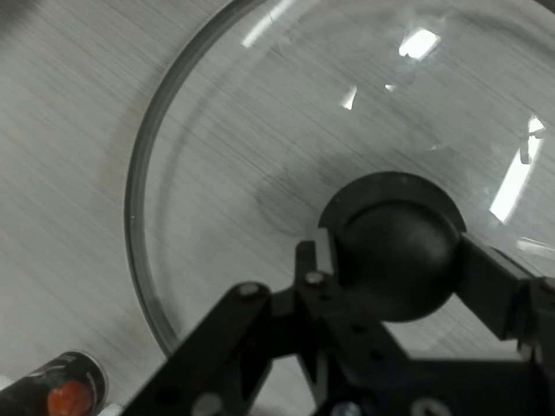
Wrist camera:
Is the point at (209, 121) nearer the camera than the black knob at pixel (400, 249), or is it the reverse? black knob at pixel (400, 249)
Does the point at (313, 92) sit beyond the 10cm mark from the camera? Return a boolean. True
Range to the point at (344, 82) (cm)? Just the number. 22
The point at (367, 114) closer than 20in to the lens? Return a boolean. True
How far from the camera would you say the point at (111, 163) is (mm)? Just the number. 263
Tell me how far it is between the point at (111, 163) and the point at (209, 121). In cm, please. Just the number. 7
